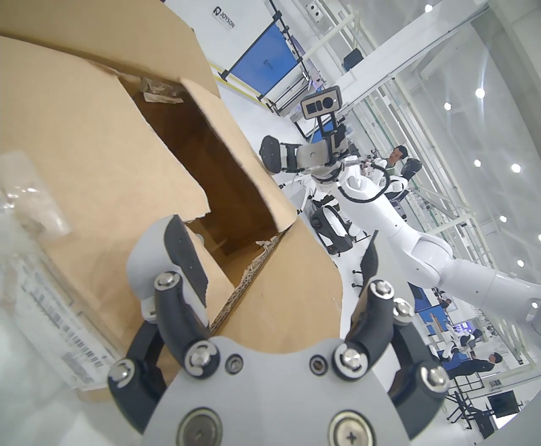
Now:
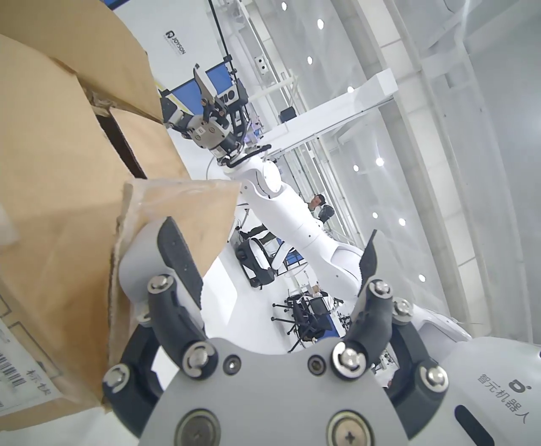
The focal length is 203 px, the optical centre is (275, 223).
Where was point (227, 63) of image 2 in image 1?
[277, 21]
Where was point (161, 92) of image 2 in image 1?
[220, 74]
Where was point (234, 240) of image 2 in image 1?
[308, 209]
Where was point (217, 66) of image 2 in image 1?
[267, 29]
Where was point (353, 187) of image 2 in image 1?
[447, 131]
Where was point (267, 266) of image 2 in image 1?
[344, 233]
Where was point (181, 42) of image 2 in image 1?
[229, 15]
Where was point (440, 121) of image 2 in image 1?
out of view
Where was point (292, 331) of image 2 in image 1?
hidden
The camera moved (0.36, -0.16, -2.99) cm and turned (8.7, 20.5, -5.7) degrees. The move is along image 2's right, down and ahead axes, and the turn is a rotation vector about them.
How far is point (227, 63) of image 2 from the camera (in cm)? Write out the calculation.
Same point in image 1: (277, 21)
Lens distortion: too large to triangulate
Estimated depth: about 286.0 cm
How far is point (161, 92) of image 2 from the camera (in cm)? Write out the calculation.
Same point in image 1: (220, 74)
Lens distortion: too large to triangulate
Estimated depth: about 281.7 cm
